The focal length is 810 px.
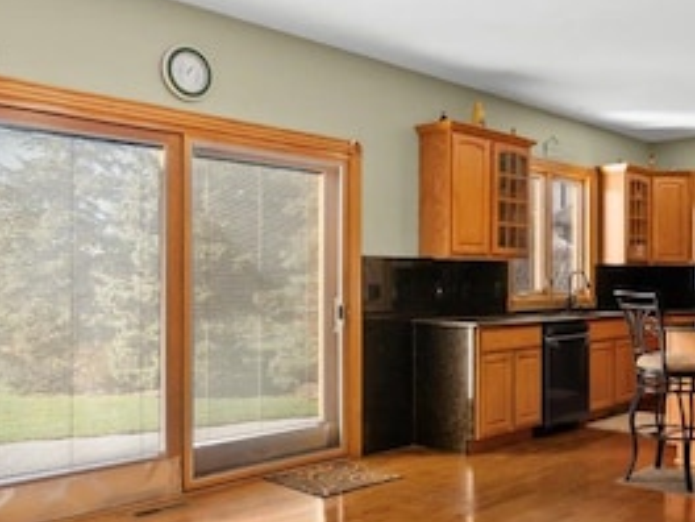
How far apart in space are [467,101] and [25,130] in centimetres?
341

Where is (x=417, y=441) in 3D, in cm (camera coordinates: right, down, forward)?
(53, 131, 580)

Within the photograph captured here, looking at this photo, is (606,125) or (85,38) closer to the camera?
(85,38)

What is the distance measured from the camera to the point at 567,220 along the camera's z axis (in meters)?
7.43

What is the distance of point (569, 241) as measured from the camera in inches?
293

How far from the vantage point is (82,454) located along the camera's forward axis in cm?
433

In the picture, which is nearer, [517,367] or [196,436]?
[196,436]

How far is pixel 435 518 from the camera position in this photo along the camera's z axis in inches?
158

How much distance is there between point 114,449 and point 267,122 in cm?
205

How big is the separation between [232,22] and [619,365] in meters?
4.27

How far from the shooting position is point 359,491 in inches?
181

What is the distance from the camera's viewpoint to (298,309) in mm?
5298

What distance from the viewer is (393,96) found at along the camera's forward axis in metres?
5.81

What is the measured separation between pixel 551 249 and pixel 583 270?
1.60ft

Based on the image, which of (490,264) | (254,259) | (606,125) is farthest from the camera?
(606,125)

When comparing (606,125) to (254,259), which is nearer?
(254,259)

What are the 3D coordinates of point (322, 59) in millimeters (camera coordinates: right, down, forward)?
(-127, -1300, 5364)

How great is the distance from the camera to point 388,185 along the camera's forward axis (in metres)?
5.75

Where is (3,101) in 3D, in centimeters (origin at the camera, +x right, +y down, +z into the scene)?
(-154, -73, 405)

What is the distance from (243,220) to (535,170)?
305 centimetres

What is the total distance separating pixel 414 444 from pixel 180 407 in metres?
1.90

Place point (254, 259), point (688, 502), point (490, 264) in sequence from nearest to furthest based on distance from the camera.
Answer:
point (688, 502) < point (254, 259) < point (490, 264)

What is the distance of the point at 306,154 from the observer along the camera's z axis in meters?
5.22
